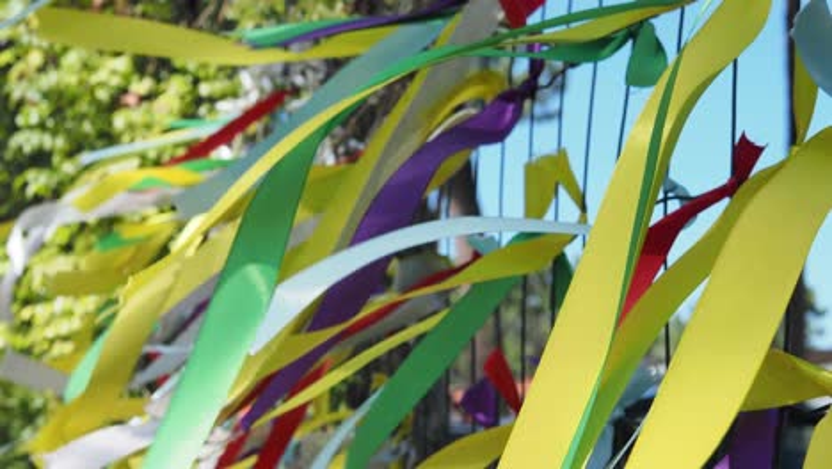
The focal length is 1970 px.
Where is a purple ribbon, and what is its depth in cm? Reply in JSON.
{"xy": [399, 217], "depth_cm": 169.8}
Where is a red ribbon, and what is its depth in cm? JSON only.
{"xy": [683, 217], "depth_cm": 147.0}
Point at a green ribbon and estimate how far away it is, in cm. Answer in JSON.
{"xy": [646, 59], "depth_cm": 160.3}
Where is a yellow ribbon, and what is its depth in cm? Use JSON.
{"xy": [182, 39], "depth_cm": 186.2}
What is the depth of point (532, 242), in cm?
163.4
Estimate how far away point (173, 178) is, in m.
2.311
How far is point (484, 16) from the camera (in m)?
1.743
